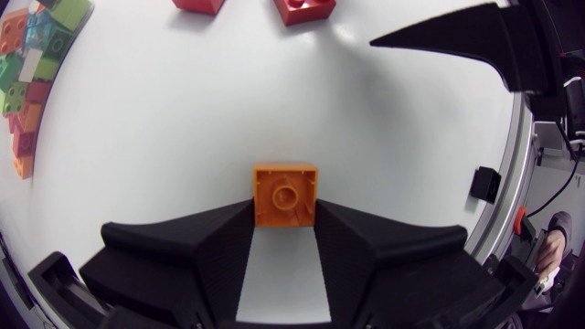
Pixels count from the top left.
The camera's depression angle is 79°.
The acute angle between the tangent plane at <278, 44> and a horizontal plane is 0°.
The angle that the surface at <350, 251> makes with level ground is 89°.
